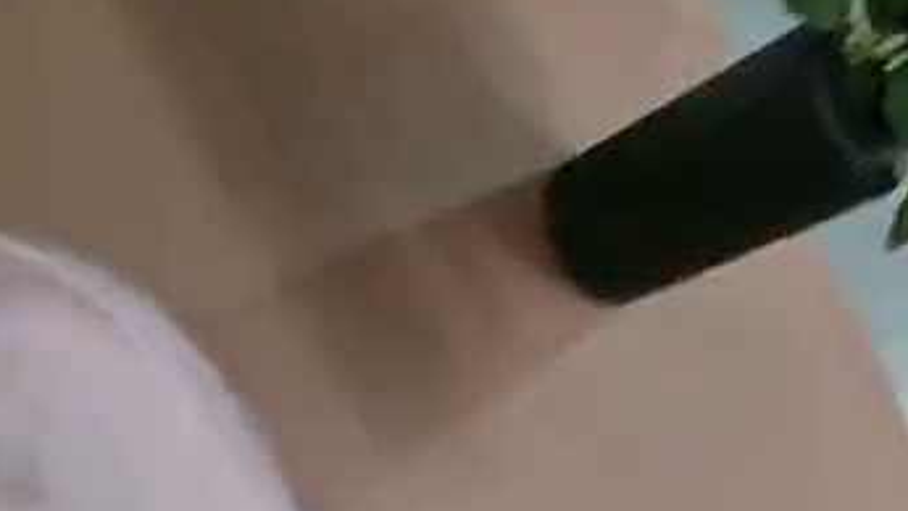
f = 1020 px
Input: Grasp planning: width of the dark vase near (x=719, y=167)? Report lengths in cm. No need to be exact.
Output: 9 cm.
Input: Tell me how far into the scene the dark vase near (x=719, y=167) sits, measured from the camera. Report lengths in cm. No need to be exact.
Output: 52 cm.
